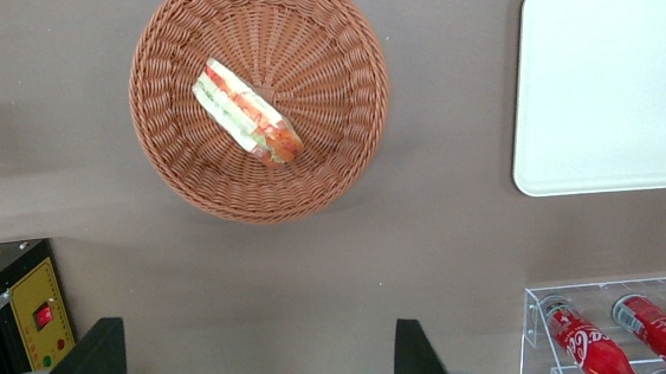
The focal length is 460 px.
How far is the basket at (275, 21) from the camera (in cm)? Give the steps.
Physical span ≈ 28.9 cm
Opposite edges: (130, 92), (387, 92)
Apparent span = 387 − 130 = 257 px
Distance from the camera = focal length × physical span ÷ apparent span = 460 × 28.9 ÷ 257 = 51.7 cm
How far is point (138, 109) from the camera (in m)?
0.521
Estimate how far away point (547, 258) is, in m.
0.629
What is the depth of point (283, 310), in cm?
65.2
